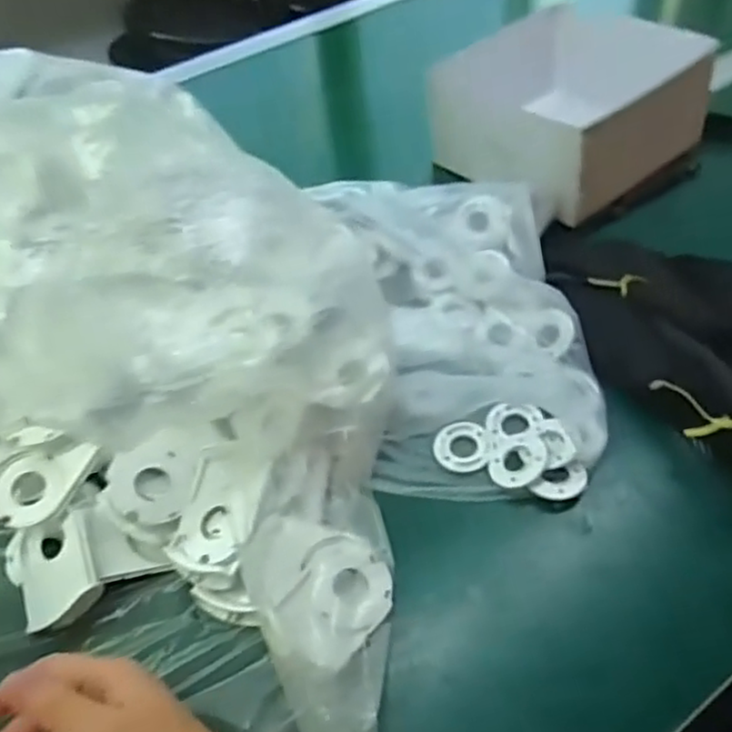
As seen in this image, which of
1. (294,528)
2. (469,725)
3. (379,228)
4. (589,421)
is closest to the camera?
(469,725)

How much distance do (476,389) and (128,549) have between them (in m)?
0.275

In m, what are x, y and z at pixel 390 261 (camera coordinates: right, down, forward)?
(0.025, -0.090, 0.632)

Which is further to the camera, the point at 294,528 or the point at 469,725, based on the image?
the point at 294,528

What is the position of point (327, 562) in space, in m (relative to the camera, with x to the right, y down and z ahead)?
(-0.024, 0.128, 0.429)

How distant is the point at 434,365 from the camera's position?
52.8 cm

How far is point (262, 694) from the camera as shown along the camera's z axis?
15.14 inches

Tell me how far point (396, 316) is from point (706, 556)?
12.13 inches

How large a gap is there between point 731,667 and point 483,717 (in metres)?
0.160

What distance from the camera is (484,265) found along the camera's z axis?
1.986 ft

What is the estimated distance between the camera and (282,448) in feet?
1.492

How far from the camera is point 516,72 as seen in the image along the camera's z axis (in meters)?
0.885

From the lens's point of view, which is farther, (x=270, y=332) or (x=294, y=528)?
(x=270, y=332)

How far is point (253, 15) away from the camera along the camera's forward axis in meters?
1.886

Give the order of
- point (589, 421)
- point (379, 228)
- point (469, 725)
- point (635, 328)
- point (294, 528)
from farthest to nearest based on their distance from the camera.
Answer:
1. point (379, 228)
2. point (635, 328)
3. point (589, 421)
4. point (294, 528)
5. point (469, 725)

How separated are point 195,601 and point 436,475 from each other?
187 mm

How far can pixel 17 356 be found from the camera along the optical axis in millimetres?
415

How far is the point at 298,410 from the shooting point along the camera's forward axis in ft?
1.562

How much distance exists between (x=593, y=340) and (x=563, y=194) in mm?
157

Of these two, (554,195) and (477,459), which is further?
(554,195)

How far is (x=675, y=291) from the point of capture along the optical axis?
1.917 feet

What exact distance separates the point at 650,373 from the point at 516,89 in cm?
52.1

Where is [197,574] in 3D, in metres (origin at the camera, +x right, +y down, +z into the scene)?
(-0.108, 0.136, 0.434)
